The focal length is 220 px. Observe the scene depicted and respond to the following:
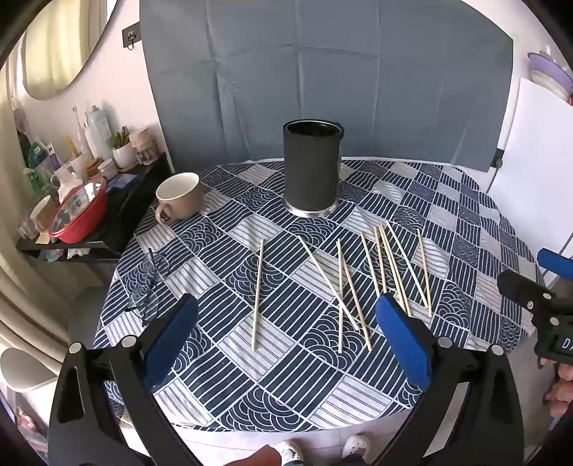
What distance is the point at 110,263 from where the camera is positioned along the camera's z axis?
352 mm

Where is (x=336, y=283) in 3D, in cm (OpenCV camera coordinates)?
(7.7, 7.5, 32.1)

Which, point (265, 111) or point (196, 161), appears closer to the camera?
point (265, 111)

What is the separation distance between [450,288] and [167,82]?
76.2 cm

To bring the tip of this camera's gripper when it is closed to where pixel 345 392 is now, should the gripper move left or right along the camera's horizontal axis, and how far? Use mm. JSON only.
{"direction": "right", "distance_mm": 71}

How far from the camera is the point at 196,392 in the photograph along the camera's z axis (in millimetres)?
205

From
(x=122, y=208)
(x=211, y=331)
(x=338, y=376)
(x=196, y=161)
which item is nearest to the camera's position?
(x=338, y=376)

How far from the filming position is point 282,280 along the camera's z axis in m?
0.328

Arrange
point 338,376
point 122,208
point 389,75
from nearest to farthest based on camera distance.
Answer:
point 338,376 → point 122,208 → point 389,75

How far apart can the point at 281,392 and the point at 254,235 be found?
265 mm

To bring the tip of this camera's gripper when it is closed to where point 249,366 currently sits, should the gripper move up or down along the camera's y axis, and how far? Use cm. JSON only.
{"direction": "down", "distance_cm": 13.0}

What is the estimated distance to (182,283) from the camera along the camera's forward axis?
0.325 meters

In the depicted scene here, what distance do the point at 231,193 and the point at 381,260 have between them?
1.154ft

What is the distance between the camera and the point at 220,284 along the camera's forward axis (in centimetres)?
32.5

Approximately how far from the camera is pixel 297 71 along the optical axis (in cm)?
41.7

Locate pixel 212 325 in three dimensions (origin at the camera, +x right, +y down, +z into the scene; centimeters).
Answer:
(-10.1, 12.8, 27.6)

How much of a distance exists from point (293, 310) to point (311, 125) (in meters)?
0.333

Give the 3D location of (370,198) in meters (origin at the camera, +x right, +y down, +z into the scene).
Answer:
(0.193, -0.080, 0.469)

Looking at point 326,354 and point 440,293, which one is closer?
point 326,354

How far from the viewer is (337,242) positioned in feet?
1.231

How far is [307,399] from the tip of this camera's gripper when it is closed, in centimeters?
17.7

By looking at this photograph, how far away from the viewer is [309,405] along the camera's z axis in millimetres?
198

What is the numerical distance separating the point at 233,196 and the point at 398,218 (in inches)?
14.35

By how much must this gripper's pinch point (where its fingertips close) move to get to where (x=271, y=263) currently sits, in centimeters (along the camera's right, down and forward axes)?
(-2.2, 1.3, 22.0)

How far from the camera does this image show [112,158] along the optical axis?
1.538ft

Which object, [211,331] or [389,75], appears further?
[389,75]

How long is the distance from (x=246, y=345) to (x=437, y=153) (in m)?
0.756
